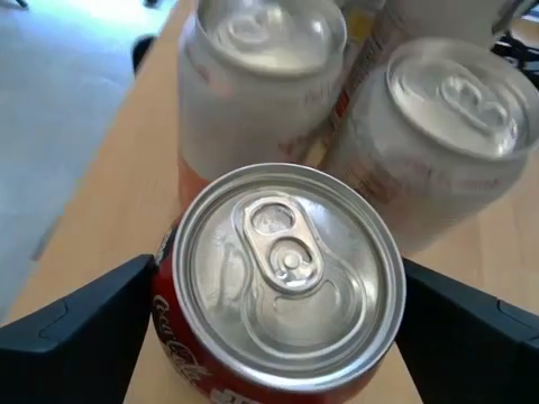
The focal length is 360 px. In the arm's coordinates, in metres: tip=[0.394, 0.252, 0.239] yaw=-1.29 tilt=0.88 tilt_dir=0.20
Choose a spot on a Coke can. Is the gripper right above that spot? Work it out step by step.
Coke can: at (261, 48)
Going straight down, the gripper lands at: (261, 269)
Offset right in the picture: about -0.001 m
Offset up in the picture: about 0.068 m
Picture right, in the arm's axes = (cos(yaw), sin(yaw)) = (cos(-1.29), sin(-1.29)) = (0.277, -0.961)
Picture up, in the arm's axes = (-sin(yaw), cos(yaw)) = (0.961, 0.277)
Move = offset right * picture right + offset up * picture up = -0.001 * (0.277, -0.961) + 0.068 * (0.961, 0.277) = (0.065, 0.020) m
Goal = tip + move = (0.394, 0.252) + (0.065, 0.020) = (0.459, 0.272) m
Distance to move = sqrt(0.065^2 + 0.020^2) = 0.068 m
Lined up (within 0.02 m)? 0.068 >= 0.02, so no
